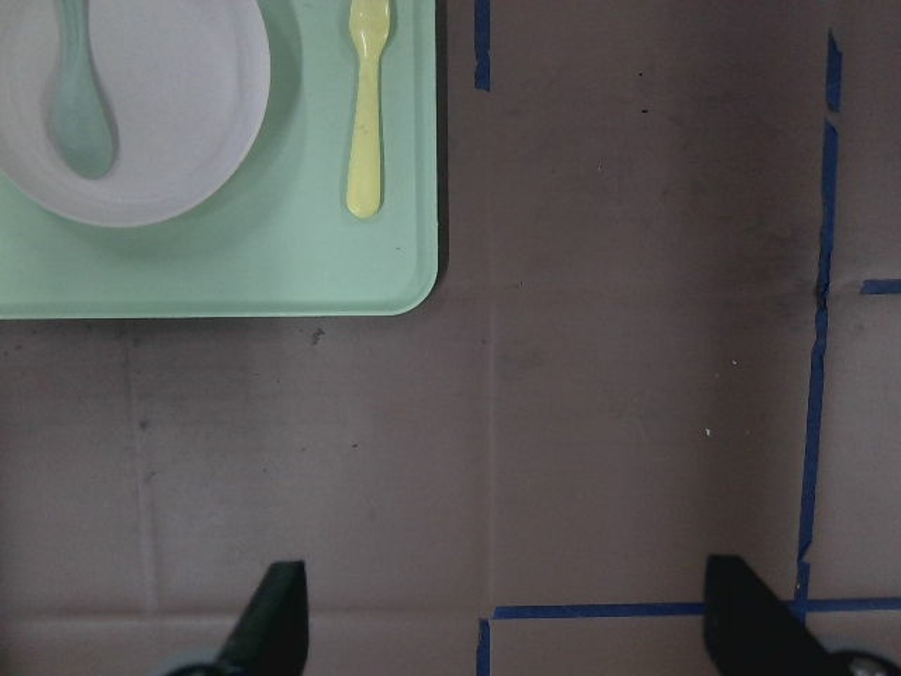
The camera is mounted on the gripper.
Is the gripper currently to the right of the plate near column 169, row 127, so that it must move left?
=> Yes
Lateral offset direction of the fork near column 368, row 113 relative to the TCP: left or right? Tell me briefly.
=> Left, no doubt.
Does the hand have to go higher or lower in its camera image to point at the fork near column 368, row 113? Tell me briefly.
=> Direction: up.
How far above or below the gripper's pointing line does the plate near column 169, row 127 sit in the in-hand camera? Report lengths in centimetres. Answer in a sentence.
=> Move 17.2 centimetres up.
